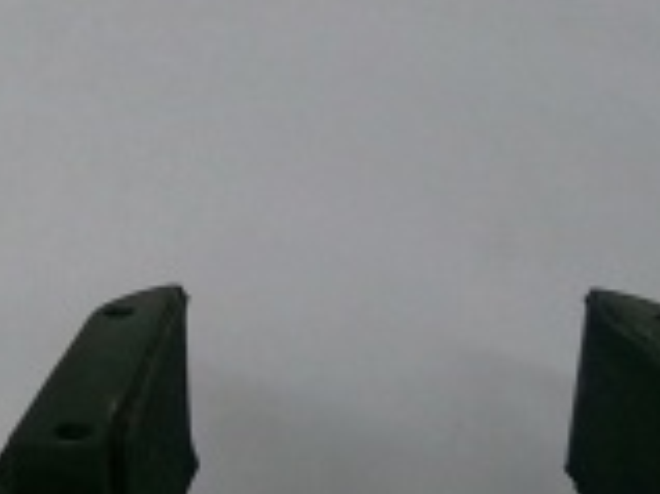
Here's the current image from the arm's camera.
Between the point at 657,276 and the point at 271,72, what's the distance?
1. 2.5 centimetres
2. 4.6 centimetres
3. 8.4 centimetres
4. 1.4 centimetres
3

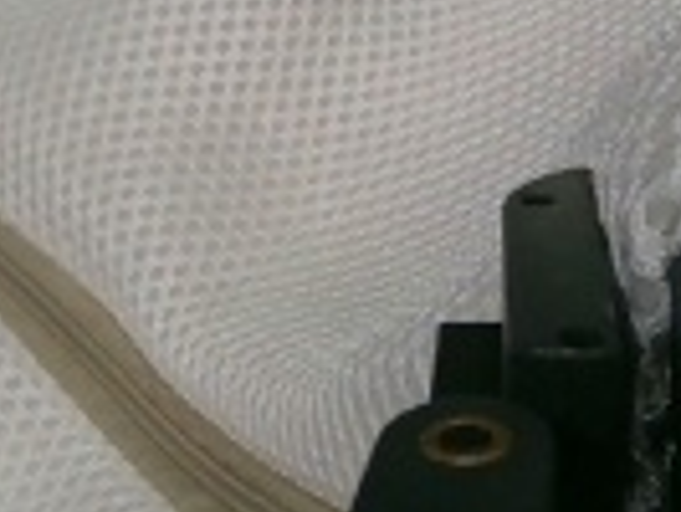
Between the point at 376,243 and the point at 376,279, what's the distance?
0.7 centimetres

